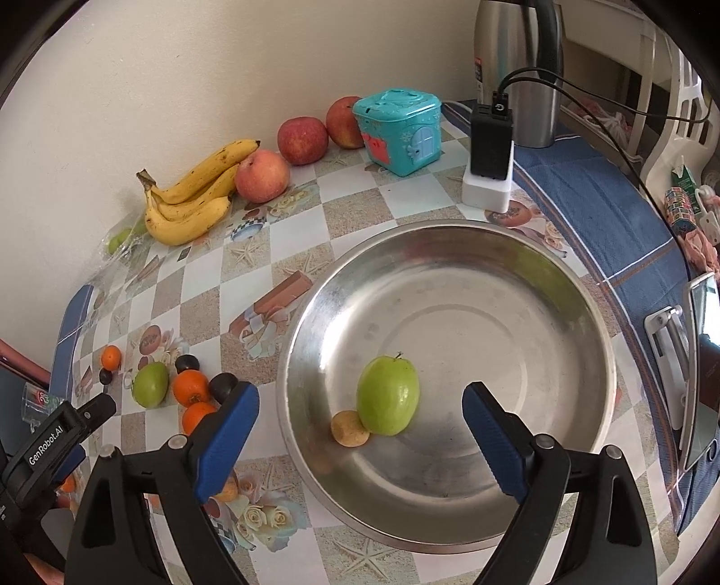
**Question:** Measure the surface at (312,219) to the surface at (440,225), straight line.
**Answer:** It's about 14.6 centimetres.

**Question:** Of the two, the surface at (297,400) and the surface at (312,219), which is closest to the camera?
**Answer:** The surface at (297,400).

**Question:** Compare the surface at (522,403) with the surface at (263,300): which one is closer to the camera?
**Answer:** It's the surface at (522,403).

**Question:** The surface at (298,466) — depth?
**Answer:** Roughly 15.0 centimetres.

